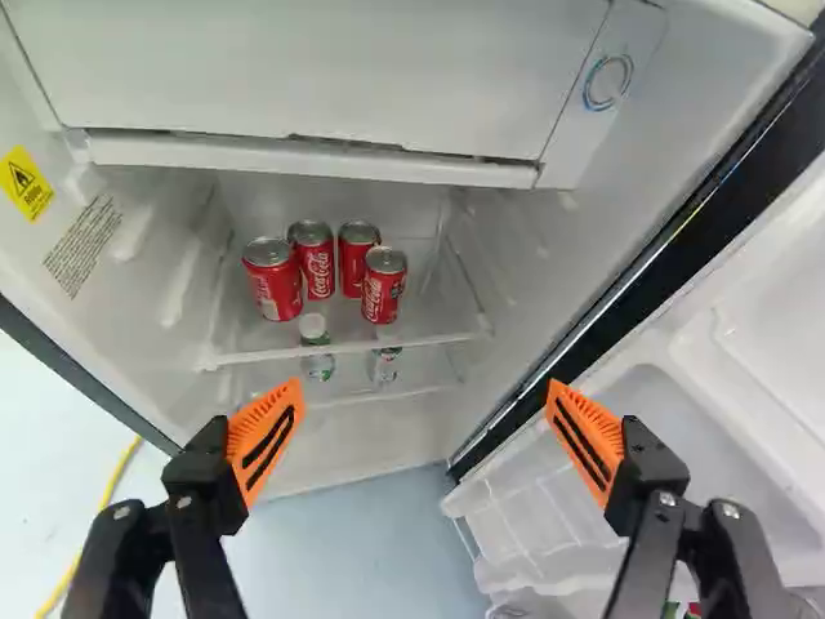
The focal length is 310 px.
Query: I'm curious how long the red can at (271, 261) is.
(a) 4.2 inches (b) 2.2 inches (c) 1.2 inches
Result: (a)
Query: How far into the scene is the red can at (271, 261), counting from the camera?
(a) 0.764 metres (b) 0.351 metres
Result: (b)
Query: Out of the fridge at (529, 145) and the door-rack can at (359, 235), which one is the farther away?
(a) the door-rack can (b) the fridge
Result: (a)
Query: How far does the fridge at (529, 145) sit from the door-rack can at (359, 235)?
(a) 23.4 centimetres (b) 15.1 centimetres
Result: (a)
